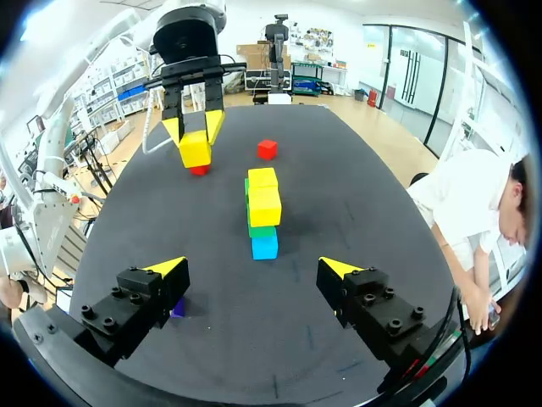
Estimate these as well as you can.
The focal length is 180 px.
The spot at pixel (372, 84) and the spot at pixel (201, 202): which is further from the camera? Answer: spot at pixel (372, 84)
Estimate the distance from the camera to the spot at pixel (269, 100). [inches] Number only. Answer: 91.7
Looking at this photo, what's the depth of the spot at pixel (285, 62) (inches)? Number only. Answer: 107.5
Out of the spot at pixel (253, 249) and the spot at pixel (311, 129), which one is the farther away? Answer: spot at pixel (311, 129)
